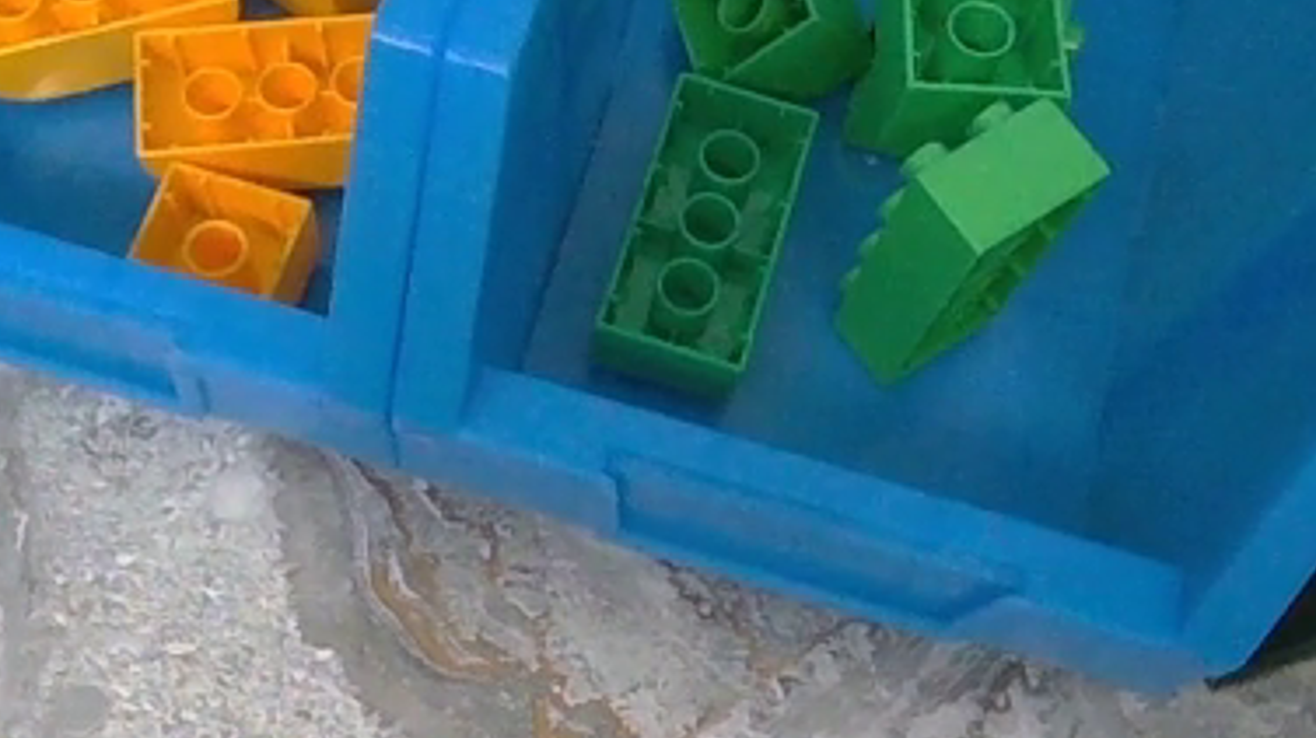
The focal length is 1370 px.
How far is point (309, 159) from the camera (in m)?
0.292
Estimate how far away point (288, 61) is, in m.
0.297
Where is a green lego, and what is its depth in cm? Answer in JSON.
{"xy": [698, 257], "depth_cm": 28.7}
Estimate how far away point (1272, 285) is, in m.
0.234
